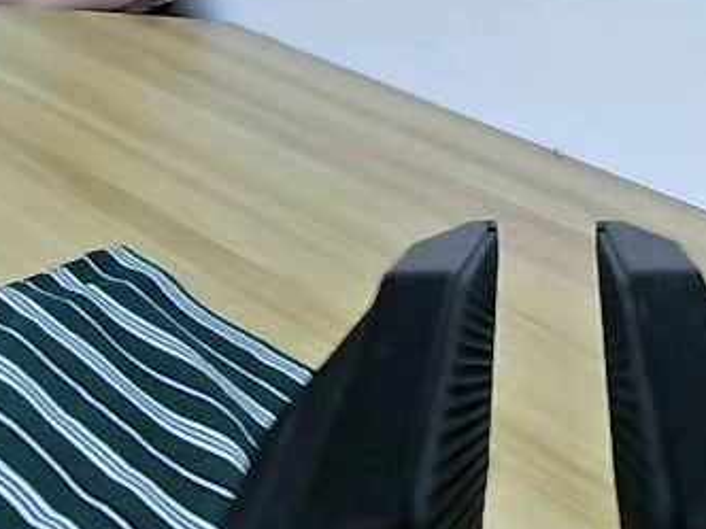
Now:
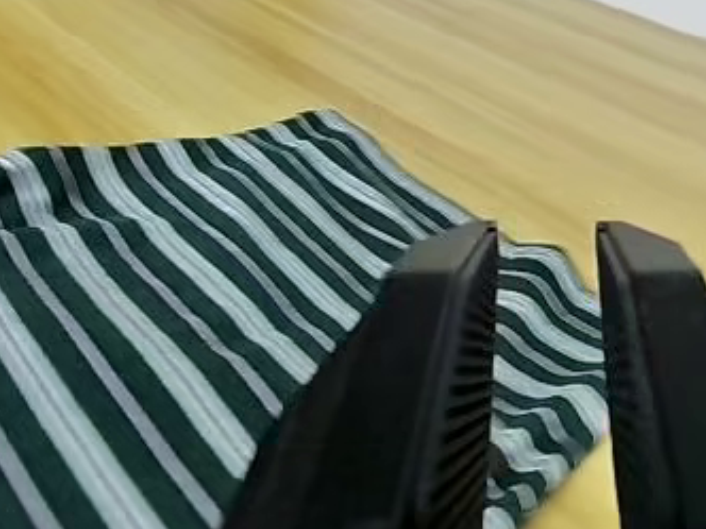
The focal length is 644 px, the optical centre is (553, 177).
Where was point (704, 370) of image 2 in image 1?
on the gripper
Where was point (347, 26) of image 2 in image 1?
[170, 143]
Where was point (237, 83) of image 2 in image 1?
[32, 216]
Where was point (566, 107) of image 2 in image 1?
[396, 225]
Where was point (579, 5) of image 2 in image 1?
[423, 114]
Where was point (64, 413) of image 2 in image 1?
out of view
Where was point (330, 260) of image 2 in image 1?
[113, 418]
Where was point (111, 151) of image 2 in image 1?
out of view
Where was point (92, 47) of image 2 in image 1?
out of view
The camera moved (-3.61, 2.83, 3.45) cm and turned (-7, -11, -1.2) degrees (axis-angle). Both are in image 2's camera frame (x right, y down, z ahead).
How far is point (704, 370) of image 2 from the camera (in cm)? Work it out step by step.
In image 1: it moves with the camera, so can't triangulate
Depth ≈ 6.4 cm
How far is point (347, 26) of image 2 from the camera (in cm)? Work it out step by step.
In image 1: (170, 143)
Lens distortion: small
Without the rotation = (170, 143) rotated by (7, 11, 1.2) degrees = (320, 63)
Shift in y = 63 - 26 = 37 px
Pixels from centre = 63 - 177 = -114 px
Depth = (focal length · move down - pixels from centre · move ahead) / shift = (644 · 2.83 - (-114) · 3.45) / 37 = (1822.52 - (-393.3)) / 37 = 2215.82 / 37 = 59.9 cm
